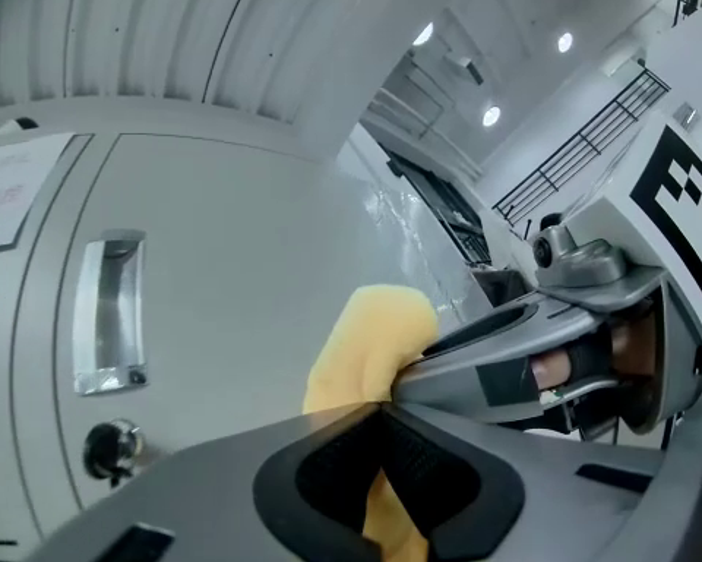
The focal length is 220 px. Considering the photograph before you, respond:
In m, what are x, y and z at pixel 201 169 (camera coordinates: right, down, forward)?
(-0.145, -0.107, 0.184)

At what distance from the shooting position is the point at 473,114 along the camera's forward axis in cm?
393.8

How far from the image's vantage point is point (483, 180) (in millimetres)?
5369

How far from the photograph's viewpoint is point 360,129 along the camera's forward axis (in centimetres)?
242.5

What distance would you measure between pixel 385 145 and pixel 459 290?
4.036 metres

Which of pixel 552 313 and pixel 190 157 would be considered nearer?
pixel 552 313

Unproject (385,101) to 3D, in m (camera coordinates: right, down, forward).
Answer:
(0.491, -3.028, 3.152)

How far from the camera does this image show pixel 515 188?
474.6 centimetres

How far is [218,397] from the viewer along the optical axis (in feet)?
0.369

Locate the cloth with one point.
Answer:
(369,350)

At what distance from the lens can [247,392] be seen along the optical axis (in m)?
0.122

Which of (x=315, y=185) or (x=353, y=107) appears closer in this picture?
(x=315, y=185)

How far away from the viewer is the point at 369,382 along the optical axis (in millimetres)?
93

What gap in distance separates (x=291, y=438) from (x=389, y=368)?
0.050 meters

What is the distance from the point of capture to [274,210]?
0.215 m

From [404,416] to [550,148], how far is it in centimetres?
715.7

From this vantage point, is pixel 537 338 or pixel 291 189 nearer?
pixel 537 338

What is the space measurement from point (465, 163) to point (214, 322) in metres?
6.563
